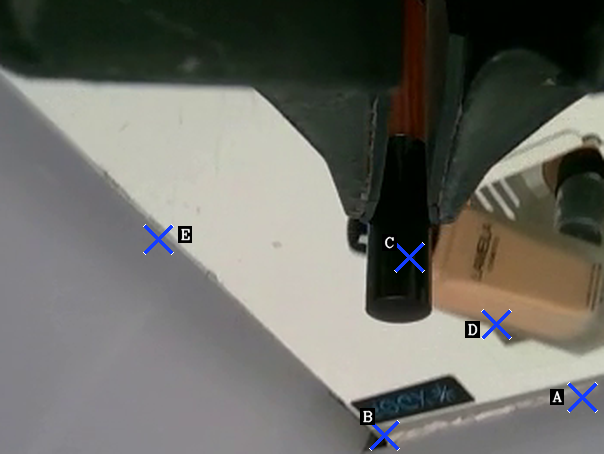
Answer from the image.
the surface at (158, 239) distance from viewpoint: 56.4 centimetres
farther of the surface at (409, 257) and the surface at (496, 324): the surface at (496, 324)
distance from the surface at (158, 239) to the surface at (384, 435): 26.4 centimetres
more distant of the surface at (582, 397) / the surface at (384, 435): the surface at (384, 435)
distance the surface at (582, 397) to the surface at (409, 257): 40.9 centimetres
